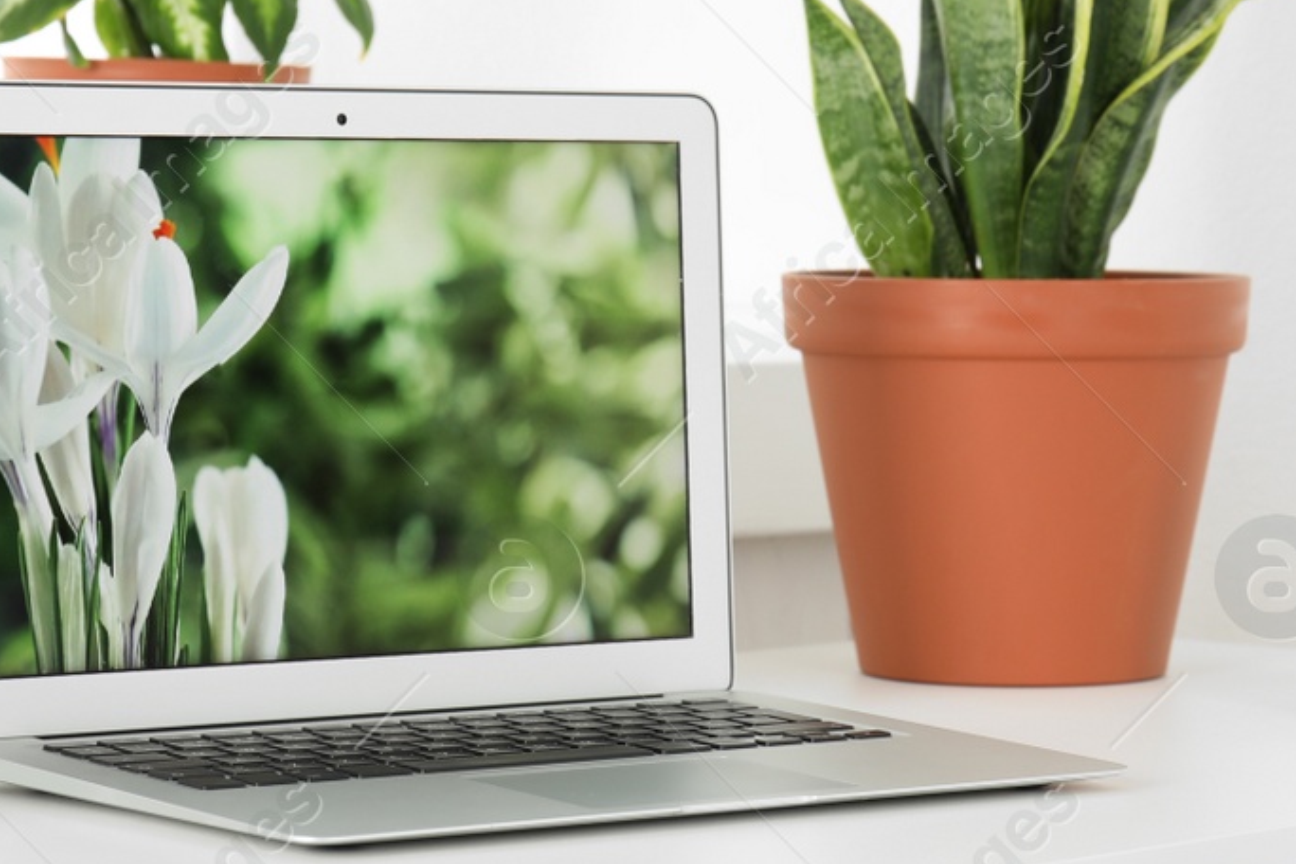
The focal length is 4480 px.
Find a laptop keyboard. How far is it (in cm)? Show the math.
Location: (455, 741)
Edges: (50, 749), (885, 730)
Span in the image = √((885 - 50)² + (749 - 730)²) = 835 px
True span ≈ 29.6 cm
Distance from the camera = focal length · true span / span in the image = 4480 · 29.6 / 835 = 158.8 cm
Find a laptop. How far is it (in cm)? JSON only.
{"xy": [353, 463], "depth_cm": 165.0}
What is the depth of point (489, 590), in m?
1.673
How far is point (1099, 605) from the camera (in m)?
1.828
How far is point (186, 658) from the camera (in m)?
1.610
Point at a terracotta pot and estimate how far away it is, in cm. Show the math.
Location: (1016, 461)
Edges: (991, 679), (1041, 279)
Span in the image = √((1041 - 991)² + (679 - 279)²) = 403 px
True span ≈ 16.4 cm
Distance from the camera = focal length · true span / span in the image = 4480 · 16.4 / 403 = 182.3 cm
